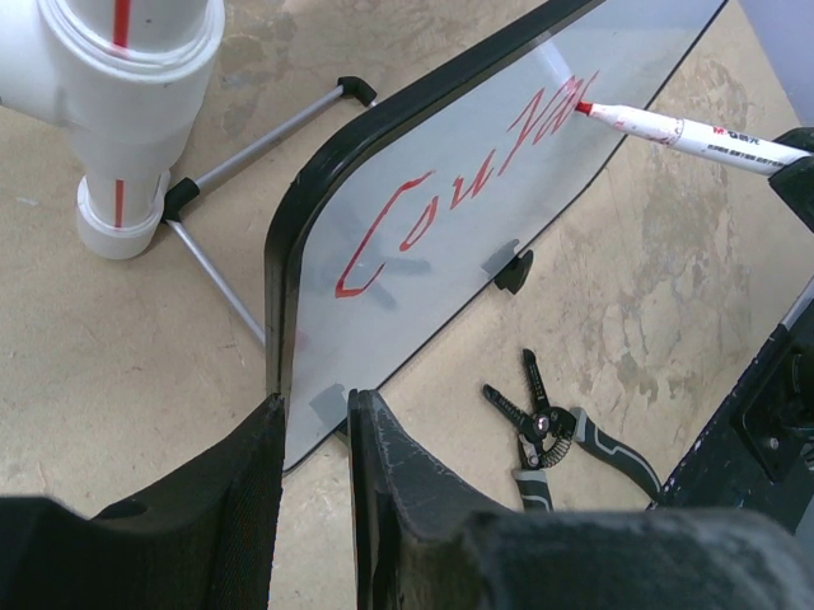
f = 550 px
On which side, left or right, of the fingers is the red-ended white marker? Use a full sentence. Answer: The red-ended white marker is positioned to the gripper's right.
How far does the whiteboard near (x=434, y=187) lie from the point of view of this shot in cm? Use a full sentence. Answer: The camera sees the whiteboard at a depth of 13.0 cm.
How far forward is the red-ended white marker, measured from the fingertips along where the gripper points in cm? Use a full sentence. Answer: Along the gripper's pointing direction, the red-ended white marker lies ahead of the fingertips by 7.6 cm.
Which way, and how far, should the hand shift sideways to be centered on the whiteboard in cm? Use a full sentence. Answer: With respect to the gripper tips, the lateral displacement of the whiteboard is 2.7 cm right.
